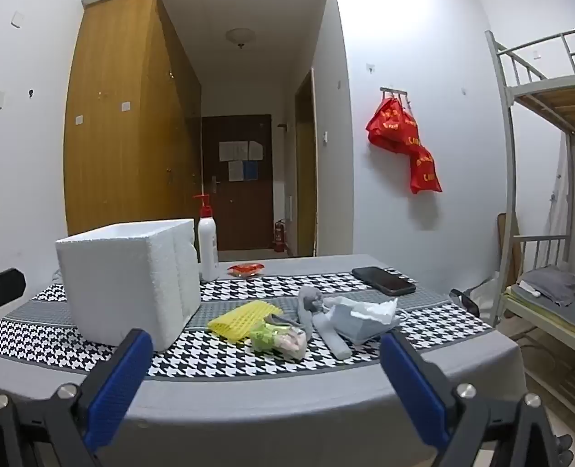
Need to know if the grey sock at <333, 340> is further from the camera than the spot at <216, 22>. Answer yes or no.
no
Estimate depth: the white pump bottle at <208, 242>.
Approximately 24.1 inches.
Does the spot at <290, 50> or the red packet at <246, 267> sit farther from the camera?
The spot at <290, 50> is more distant.
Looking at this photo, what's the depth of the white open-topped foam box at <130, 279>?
About 12.2 inches.
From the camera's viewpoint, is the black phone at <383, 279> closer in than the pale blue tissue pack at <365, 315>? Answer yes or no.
no
